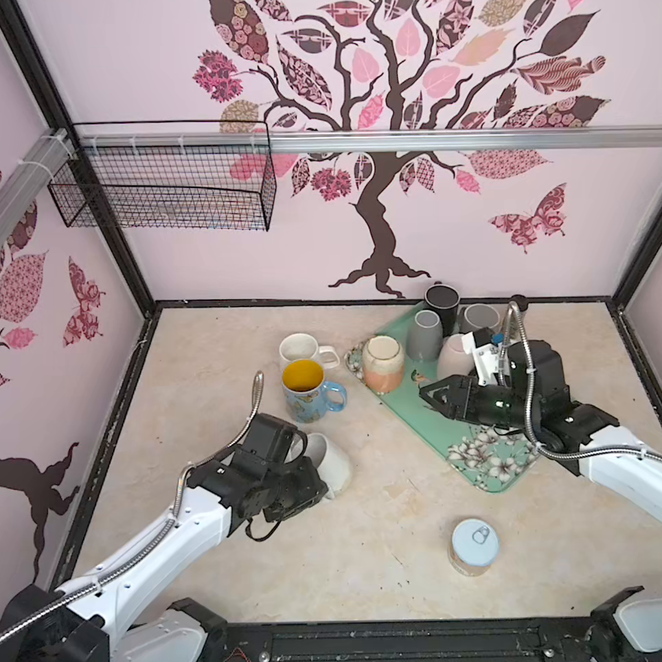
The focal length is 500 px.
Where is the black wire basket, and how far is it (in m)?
(152, 166), 0.949 m
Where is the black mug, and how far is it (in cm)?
(442, 297), 111.1 cm
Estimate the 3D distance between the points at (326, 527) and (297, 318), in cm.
51.3
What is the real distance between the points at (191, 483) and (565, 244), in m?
0.99
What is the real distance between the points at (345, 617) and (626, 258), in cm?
101.8
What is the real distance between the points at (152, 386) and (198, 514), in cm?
60.6
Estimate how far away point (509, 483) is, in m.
0.93
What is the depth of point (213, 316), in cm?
120.3
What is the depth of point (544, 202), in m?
1.10
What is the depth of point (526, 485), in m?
0.93
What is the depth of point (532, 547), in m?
0.87
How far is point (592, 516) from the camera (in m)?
0.91
